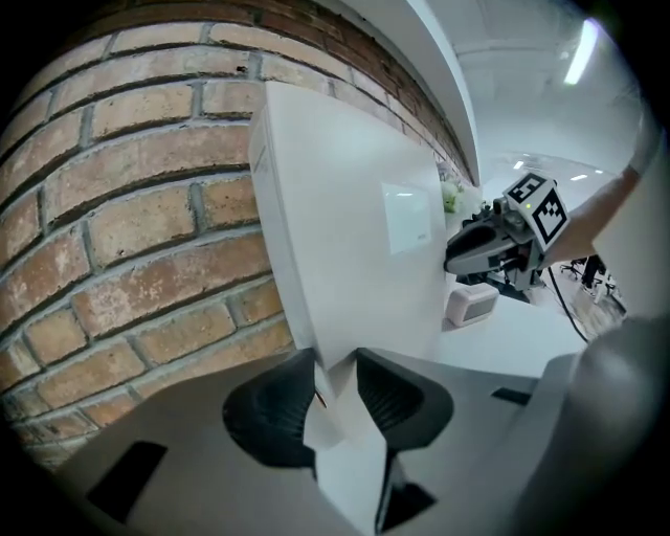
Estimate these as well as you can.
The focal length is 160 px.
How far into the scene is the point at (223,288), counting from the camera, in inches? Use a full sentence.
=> The depth at the point at (223,288) is 5.9 inches.
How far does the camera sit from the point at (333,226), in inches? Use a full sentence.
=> Looking through the camera, the point at (333,226) is about 3.7 inches away.
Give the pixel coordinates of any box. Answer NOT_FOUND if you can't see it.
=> (345,230)
